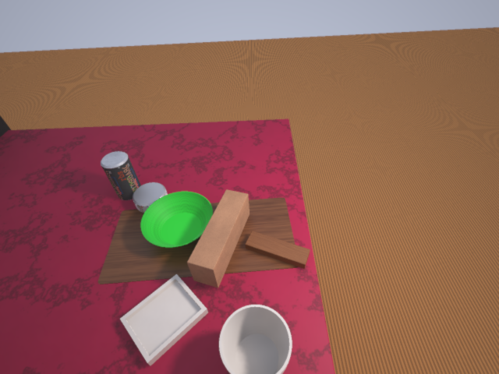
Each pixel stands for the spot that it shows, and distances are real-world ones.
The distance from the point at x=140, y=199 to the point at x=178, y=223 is 120 millimeters.
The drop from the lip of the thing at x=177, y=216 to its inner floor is 43 millimeters.
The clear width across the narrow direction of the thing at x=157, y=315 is 87 millimeters.
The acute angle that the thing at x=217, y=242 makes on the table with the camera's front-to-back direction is 21 degrees.
